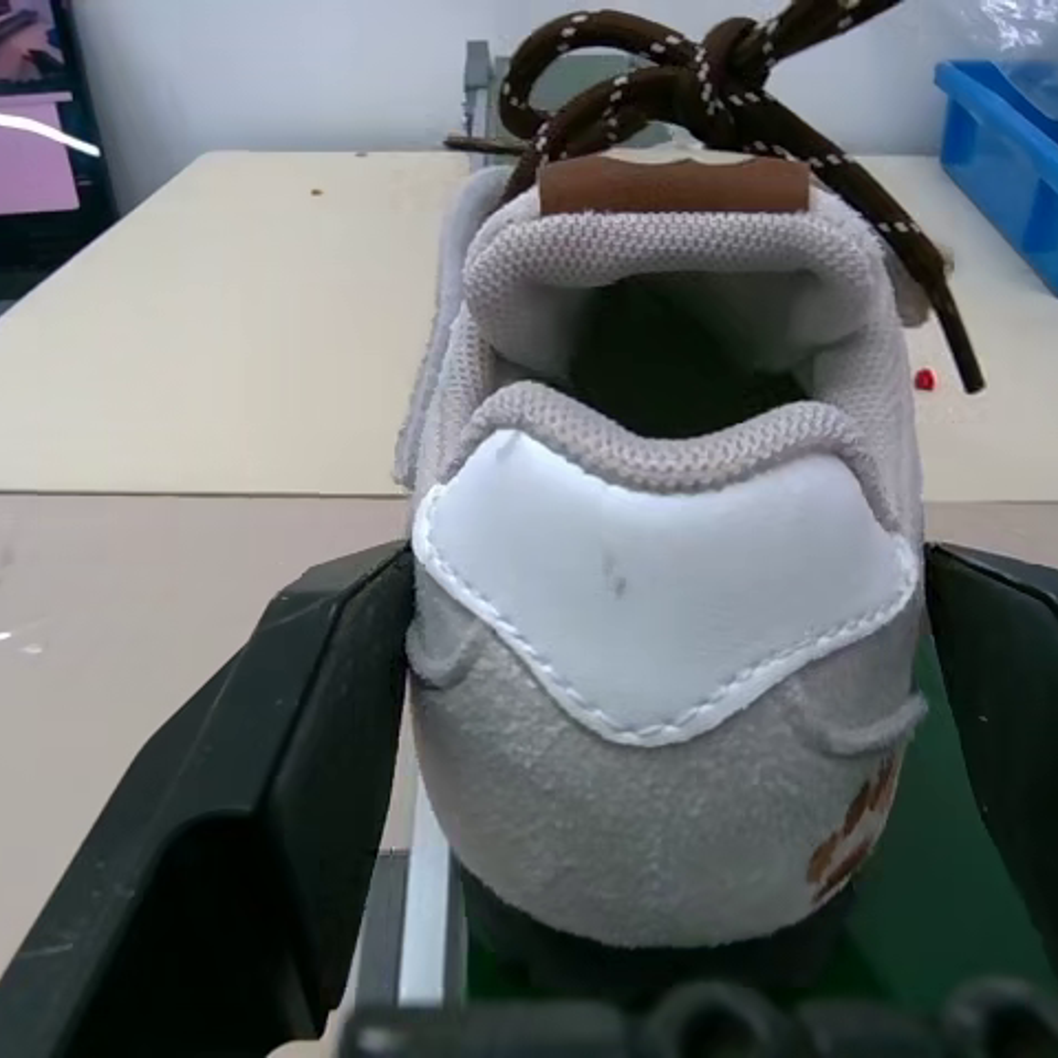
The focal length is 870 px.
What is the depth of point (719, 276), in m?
0.092
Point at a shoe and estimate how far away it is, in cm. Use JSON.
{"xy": [657, 461], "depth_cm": 7.8}
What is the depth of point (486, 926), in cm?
10.8
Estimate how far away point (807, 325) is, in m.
0.090
